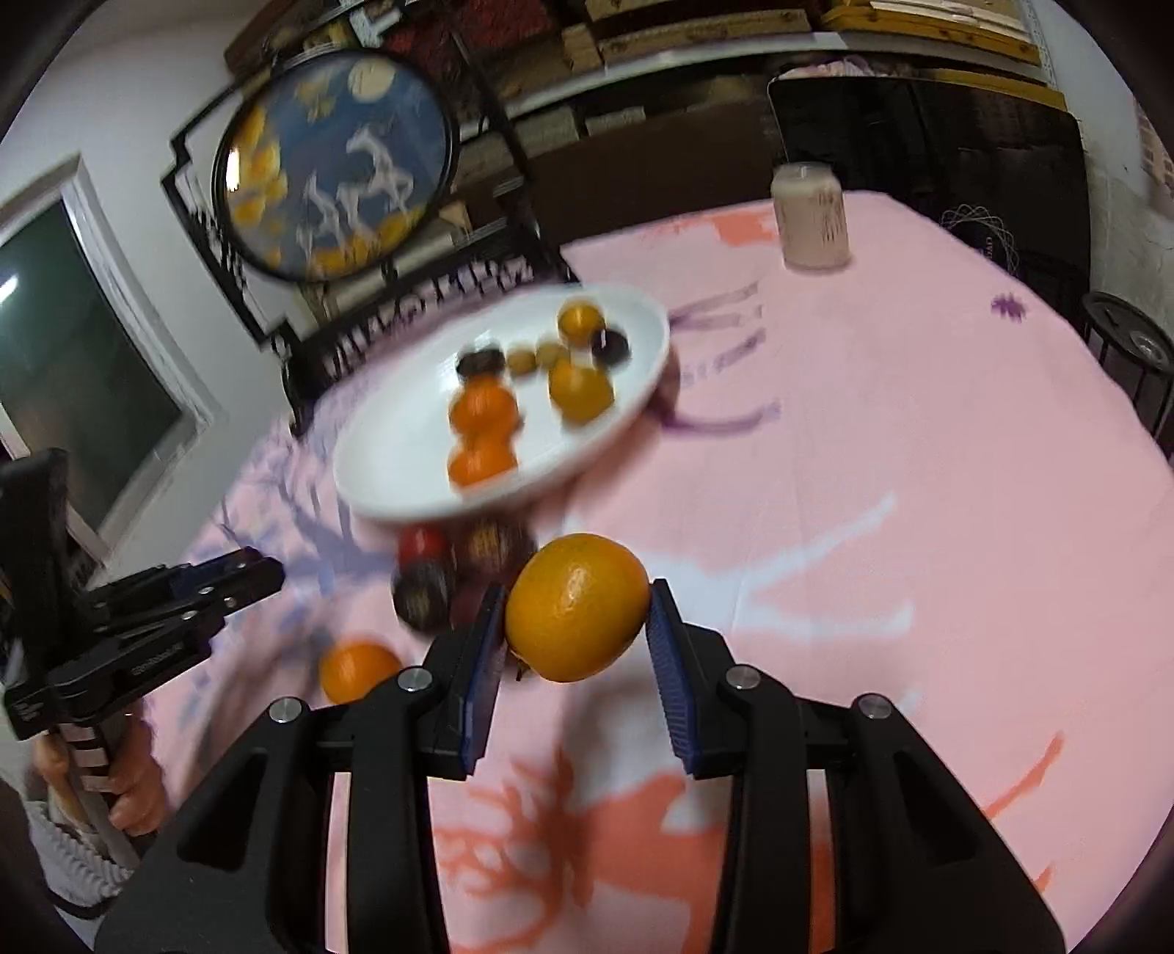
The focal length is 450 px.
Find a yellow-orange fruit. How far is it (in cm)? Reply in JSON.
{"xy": [577, 606], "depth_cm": 10.3}
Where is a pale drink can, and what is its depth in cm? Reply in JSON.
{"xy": [812, 217], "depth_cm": 28.9}
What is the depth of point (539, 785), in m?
0.140
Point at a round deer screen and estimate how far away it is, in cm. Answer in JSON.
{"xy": [334, 166], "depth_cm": 36.1}
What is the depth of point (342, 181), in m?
0.376
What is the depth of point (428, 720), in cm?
6.7
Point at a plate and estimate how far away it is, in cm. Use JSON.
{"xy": [396, 455], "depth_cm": 32.7}
